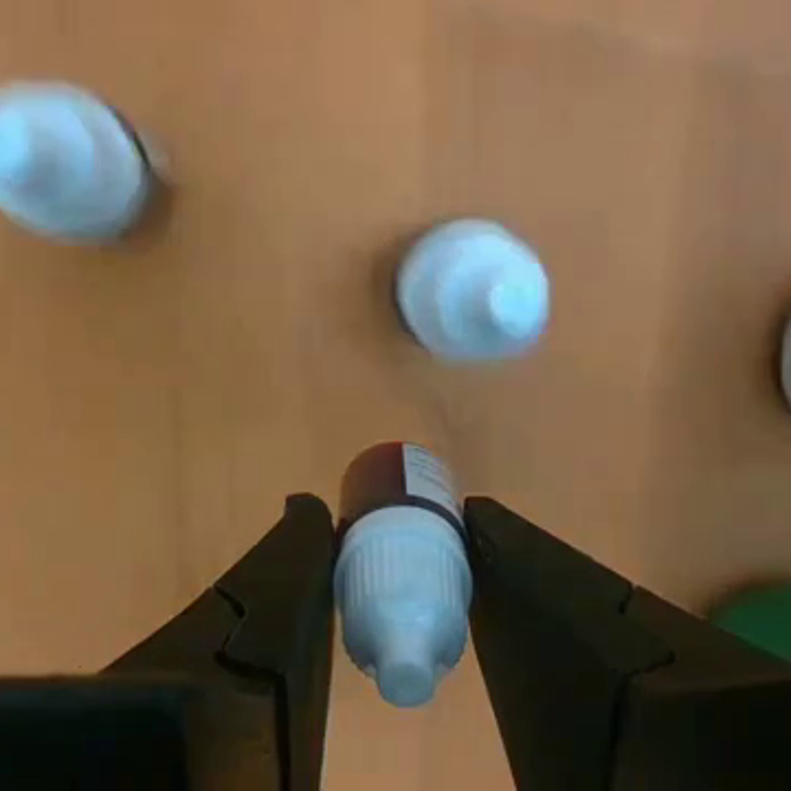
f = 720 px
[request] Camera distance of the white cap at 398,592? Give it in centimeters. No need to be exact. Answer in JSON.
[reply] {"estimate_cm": 9}
